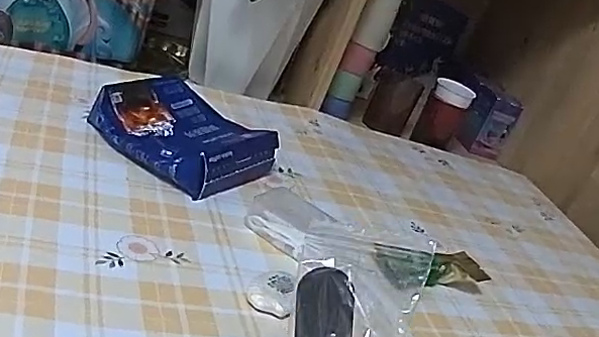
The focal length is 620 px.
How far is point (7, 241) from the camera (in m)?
0.385
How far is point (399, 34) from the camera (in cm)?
109.2
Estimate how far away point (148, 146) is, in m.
0.536
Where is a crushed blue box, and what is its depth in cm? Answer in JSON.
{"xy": [158, 121], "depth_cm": 58.2}
